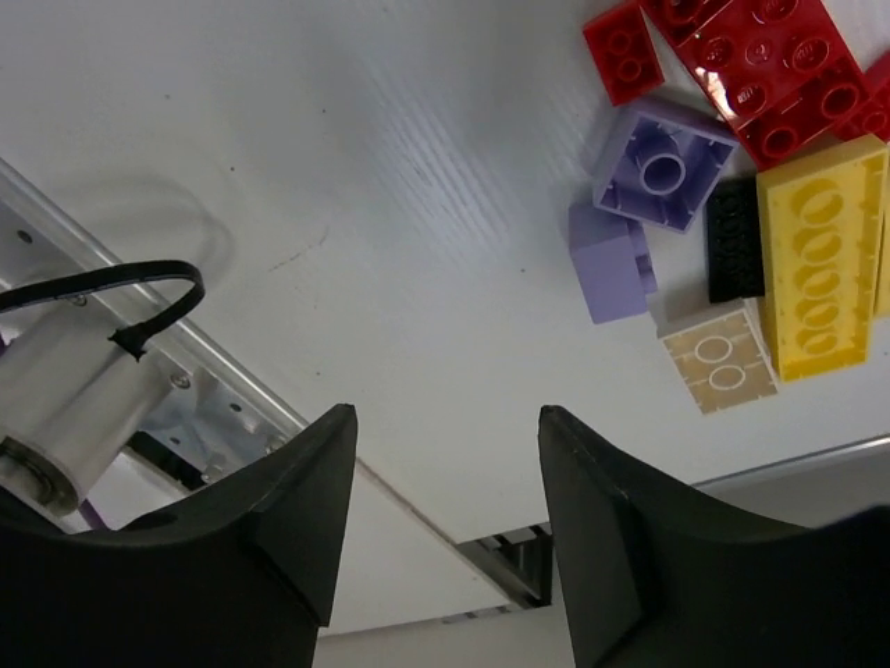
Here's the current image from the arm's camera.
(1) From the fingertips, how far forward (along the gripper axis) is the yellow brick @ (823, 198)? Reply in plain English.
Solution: Roughly 5.5 centimetres ahead of the tips.
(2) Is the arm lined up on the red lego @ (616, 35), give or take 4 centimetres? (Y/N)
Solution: N.
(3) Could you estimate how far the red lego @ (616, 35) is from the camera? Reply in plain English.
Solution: That's 15.4 centimetres.
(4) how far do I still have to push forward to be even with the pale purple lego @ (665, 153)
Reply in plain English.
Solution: It's 6.5 centimetres.
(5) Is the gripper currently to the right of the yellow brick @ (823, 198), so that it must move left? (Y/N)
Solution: N.
